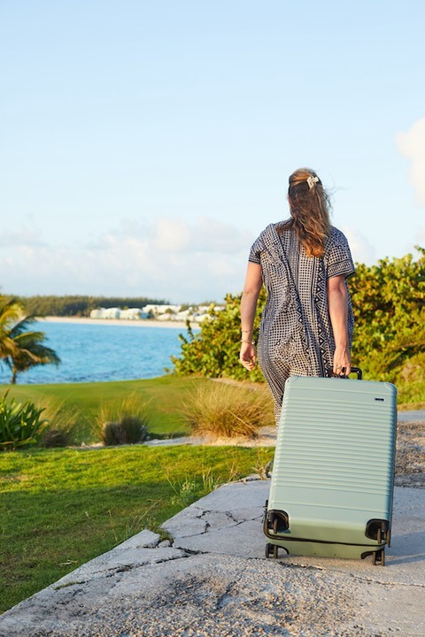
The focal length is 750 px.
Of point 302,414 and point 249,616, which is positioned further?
point 302,414

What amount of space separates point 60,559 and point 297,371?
181cm

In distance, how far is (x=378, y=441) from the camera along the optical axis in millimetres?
3709

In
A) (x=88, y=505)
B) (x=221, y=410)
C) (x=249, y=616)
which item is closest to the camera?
(x=249, y=616)

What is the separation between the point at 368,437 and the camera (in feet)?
12.2

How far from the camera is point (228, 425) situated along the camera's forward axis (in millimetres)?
9430

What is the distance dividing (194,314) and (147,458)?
46.8ft

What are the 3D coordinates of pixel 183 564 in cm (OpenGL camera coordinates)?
(-14, -123, -373)

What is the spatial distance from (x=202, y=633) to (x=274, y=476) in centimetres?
95

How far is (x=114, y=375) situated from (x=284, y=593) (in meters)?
50.7

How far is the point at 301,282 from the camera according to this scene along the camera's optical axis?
4.25 m

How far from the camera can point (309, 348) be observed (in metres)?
4.18

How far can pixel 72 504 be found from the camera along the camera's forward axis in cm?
584

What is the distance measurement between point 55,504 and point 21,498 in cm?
43

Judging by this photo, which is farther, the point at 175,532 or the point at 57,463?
the point at 57,463

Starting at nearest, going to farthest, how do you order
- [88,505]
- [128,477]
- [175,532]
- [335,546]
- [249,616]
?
[249,616] < [335,546] < [175,532] < [88,505] < [128,477]

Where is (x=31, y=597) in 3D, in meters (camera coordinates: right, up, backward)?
(-0.82, -1.27, -3.40)

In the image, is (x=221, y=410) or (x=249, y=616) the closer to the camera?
(x=249, y=616)

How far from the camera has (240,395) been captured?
1012 cm

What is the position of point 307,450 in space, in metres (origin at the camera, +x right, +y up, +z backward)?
(0.47, -0.66, -3.73)

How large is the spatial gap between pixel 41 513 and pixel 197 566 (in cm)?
229

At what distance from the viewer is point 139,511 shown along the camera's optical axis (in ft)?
17.9

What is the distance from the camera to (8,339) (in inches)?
1128
